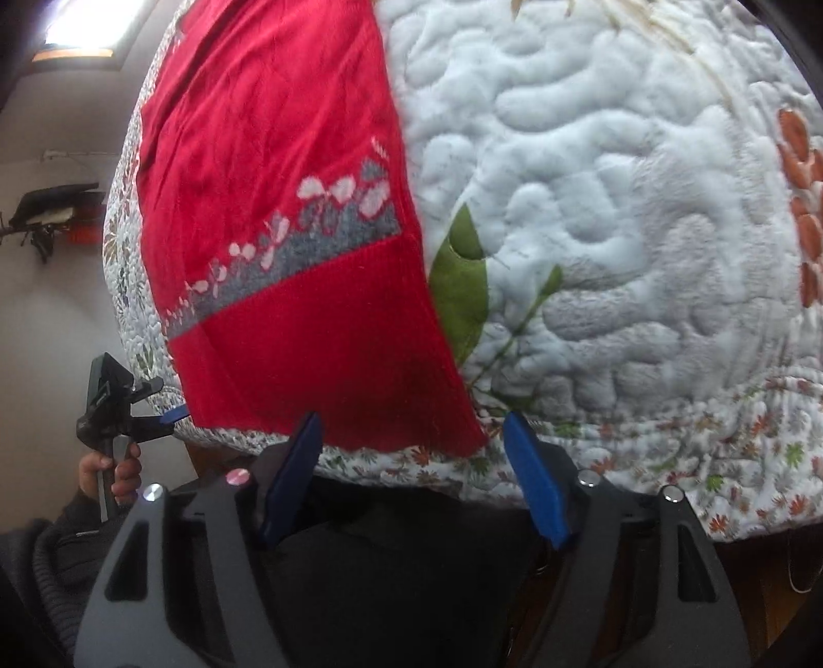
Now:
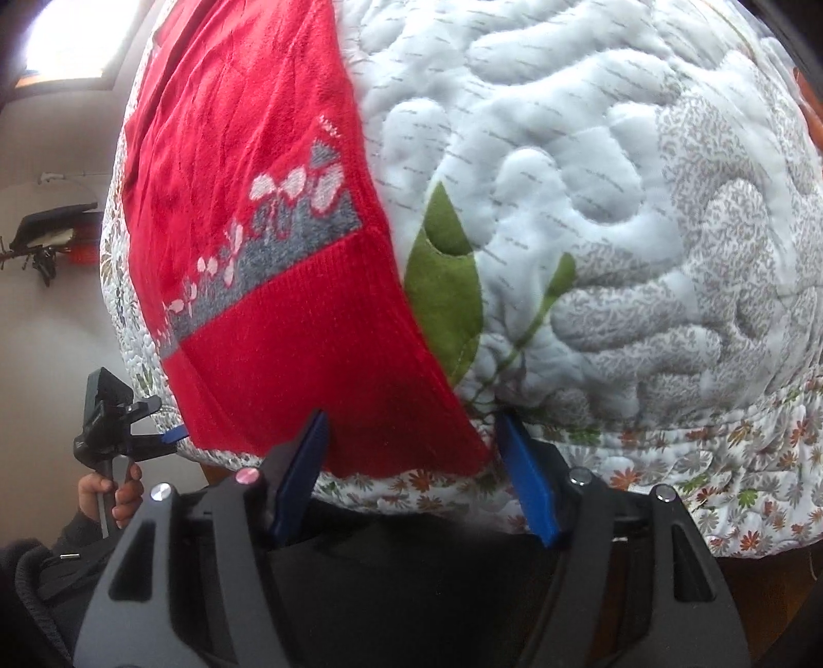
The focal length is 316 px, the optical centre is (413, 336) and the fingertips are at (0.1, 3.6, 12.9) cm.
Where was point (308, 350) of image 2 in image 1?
[341, 328]
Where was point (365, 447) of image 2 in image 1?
[377, 420]
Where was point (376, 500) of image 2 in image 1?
[379, 472]
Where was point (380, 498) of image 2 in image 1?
[384, 471]
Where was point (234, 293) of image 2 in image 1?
[271, 276]
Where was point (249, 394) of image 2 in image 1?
[274, 368]
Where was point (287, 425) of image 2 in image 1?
[307, 399]
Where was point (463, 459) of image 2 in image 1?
[462, 439]
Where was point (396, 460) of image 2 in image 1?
[403, 433]
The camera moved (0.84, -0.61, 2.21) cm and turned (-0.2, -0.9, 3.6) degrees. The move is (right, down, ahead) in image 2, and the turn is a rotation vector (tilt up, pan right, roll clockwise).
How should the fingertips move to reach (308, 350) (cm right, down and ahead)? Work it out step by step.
Same point in image 1: (341, 328)
Lens distortion: small
With the camera's turn undone = (341, 328) rotated by (0.2, 0.9, -3.6) degrees = (346, 331)
Disparity in x = 346 − 308 = 38 px
Pixels from centre = 346 − 413 = -67 px
Depth = (focal length × move right − pixels from centre × move ahead) / disparity = (316 × 0.84 − (-67) × 2.21) / 38 = (265.44 − (-148.07)) / 38 = 413.51 / 38 = 10.9 cm
Right of the camera ≈ -3.8 cm
Down from the camera ≈ 0.5 cm
From the fingertips = (right, down, depth) − fingertips = (-3.8, 0.5, 10.9) − (0.1, 3.6, 12.9) = (-3.9, -3.1, -2.0) cm
Between the fingers? no
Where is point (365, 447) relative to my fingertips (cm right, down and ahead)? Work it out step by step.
Same point in image 1: (377, 420)
Lens distortion: too large to triangulate
Estimated depth ≈ 13.6 cm
Right of the camera ≈ -2.2 cm
Down from the camera ≈ 5.0 cm
From the fingertips = (right, down, depth) − fingertips = (-2.2, 5.0, 13.6) − (0.1, 3.6, 12.9) = (-2.3, 1.4, 0.7) cm
Between the fingers? maybe
